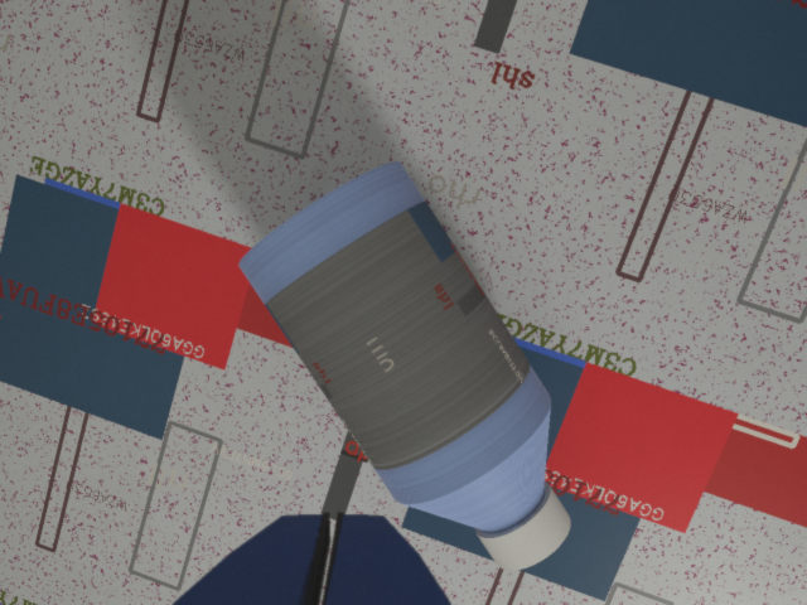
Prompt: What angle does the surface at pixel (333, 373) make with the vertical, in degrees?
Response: around 55 degrees

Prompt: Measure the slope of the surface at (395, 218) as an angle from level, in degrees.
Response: around 46 degrees

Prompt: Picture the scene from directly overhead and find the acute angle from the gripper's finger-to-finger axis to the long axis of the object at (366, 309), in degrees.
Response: around 57 degrees

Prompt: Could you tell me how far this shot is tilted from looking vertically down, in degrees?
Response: around 10 degrees

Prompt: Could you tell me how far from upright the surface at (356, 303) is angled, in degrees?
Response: around 89 degrees

